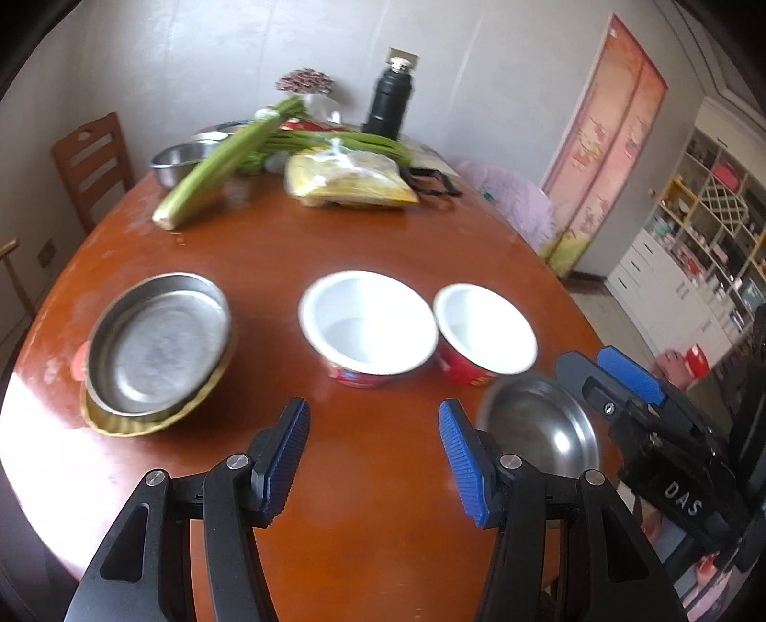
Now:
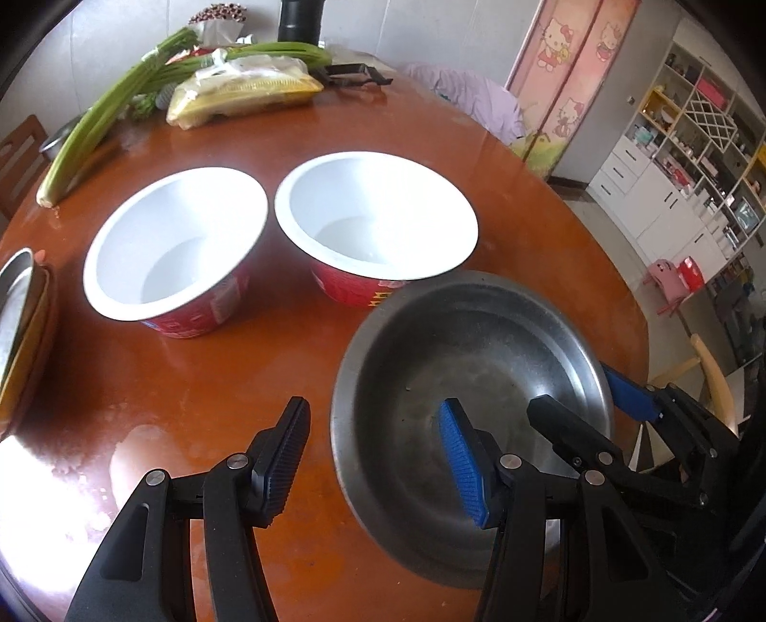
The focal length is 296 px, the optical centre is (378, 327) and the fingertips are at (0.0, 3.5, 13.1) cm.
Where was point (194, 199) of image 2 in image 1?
[366, 295]
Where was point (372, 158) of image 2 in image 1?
[475, 290]
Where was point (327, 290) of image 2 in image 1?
[448, 369]
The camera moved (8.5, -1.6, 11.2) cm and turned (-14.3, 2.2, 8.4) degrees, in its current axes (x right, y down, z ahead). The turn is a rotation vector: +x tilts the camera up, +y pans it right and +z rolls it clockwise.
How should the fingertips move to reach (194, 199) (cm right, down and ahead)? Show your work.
Same point in image 1: (366, 295)
Lens distortion: too large to triangulate
Depth ≈ 14.4 cm
Right of the camera ≈ -11.3 cm
Down from the camera ≈ -7.9 cm
Offset = (right, down, depth) - fingertips = (-11.3, -7.9, 14.4) - (0.0, 3.5, 13.1) = (-11.3, -11.4, 1.3) cm
If I closed now, would that point be between the fingertips? no
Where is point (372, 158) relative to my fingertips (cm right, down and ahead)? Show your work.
Same point in image 1: (475, 290)
Lens distortion: too large to triangulate
Depth ≈ 16.9 cm
Right of the camera ≈ -0.4 cm
Down from the camera ≈ -10.9 cm
Offset = (right, down, depth) - fingertips = (-0.4, -10.9, 16.9) - (0.0, 3.5, 13.1) = (-0.4, -14.4, 3.8) cm
If I closed now, would that point be between the fingertips? no
